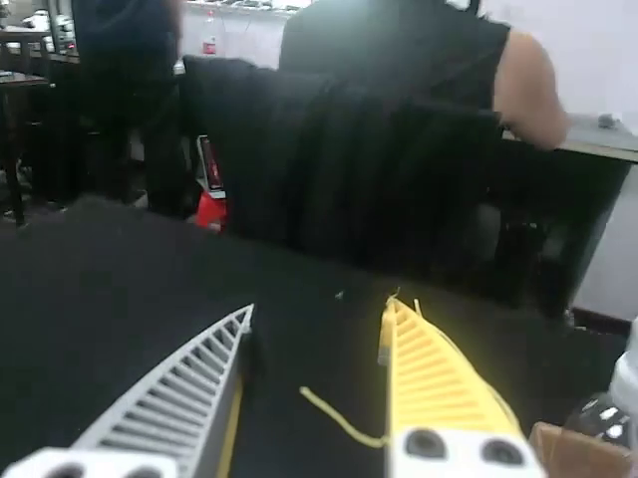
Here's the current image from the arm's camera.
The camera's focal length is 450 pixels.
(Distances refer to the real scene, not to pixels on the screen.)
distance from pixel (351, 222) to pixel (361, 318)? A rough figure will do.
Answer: The Euclidean distance from pixel (351, 222) to pixel (361, 318) measures 182 millimetres.
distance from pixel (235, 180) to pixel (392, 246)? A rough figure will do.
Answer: The Euclidean distance from pixel (235, 180) to pixel (392, 246) measures 229 millimetres.
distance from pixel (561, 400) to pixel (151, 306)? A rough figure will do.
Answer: The Euclidean distance from pixel (561, 400) to pixel (151, 306) measures 341 millimetres.
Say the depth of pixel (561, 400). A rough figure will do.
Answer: Relative to the camera, pixel (561, 400) sits at a depth of 346 millimetres.
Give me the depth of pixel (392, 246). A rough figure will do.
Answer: From where the picture was taken, pixel (392, 246) is about 590 millimetres away.
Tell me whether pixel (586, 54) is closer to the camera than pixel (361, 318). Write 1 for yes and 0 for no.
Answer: 0
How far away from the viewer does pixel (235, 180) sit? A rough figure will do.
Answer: From the viewpoint of this photo, pixel (235, 180) is 621 millimetres away.
